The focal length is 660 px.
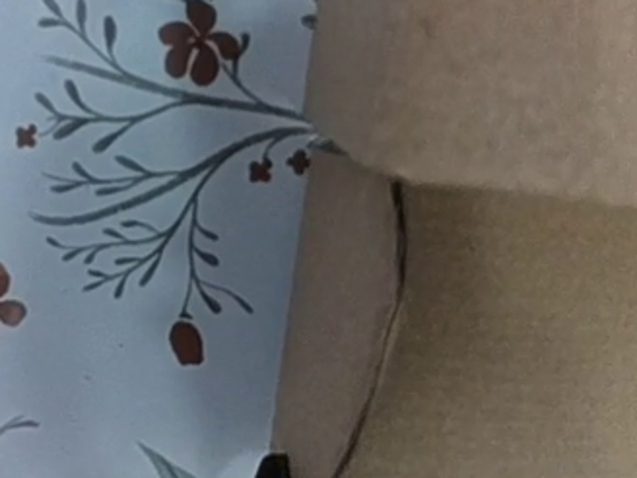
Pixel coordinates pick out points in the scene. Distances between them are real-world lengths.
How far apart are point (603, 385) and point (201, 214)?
0.260ft

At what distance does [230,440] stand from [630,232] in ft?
0.263

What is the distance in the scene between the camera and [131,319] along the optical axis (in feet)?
0.360

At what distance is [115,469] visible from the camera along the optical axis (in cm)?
11.7

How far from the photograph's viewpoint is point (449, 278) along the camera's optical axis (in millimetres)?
107

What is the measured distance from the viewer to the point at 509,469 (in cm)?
12.0

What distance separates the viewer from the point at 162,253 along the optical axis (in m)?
0.107

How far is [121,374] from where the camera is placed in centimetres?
11.2

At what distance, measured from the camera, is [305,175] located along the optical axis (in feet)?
0.349

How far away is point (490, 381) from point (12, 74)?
96mm

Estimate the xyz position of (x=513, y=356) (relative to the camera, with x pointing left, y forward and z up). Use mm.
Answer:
(-34, 112, -21)

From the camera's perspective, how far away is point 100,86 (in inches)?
3.93

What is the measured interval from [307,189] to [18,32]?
0.054m

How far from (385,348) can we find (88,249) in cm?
5.1

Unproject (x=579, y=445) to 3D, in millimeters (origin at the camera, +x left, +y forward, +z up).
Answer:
(-50, 119, -41)

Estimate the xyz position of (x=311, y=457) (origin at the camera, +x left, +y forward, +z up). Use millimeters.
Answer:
(1, 96, -33)

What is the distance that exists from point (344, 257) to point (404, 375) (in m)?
0.025

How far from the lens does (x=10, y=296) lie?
0.350 ft
